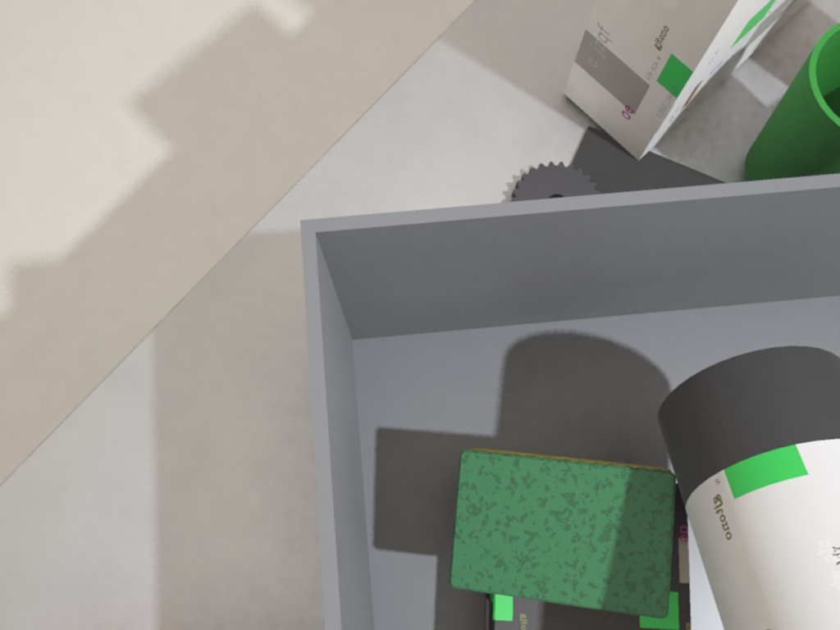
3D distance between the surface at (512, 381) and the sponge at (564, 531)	11 centimetres
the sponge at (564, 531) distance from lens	33 centimetres
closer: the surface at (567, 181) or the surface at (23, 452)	the surface at (567, 181)
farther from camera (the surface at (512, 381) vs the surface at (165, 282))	the surface at (165, 282)
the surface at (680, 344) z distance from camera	43 centimetres
